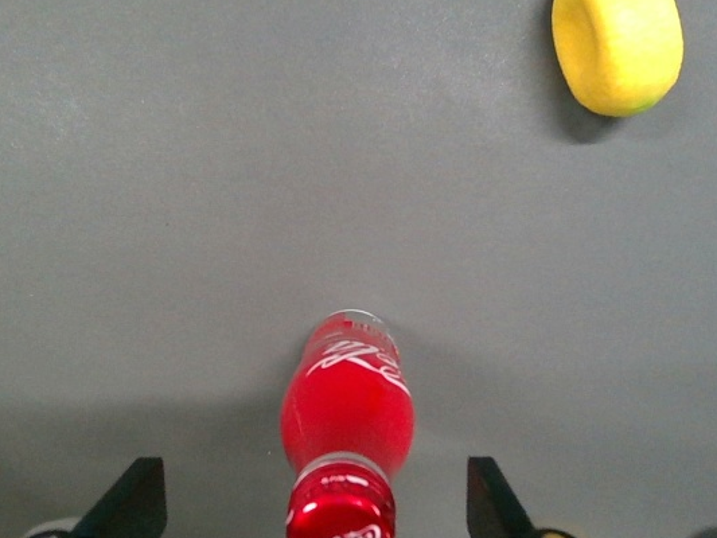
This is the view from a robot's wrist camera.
Looking at this photo, what's the depth of the spot at (158, 424)? In centimeters, please.
Looks like 30.5 centimetres.

Looking at this photo, what's the depth of the spot at (77, 300)? In centimeters, please.
Looks like 29.7 centimetres.

Looking at this photo, what's the depth of the spot at (109, 366)? In centimeters, please.
Looks like 30.1 centimetres.

Looking at this photo, what's the depth of the spot at (495, 315)? In centimeters, please.
Looks like 30.8 centimetres.

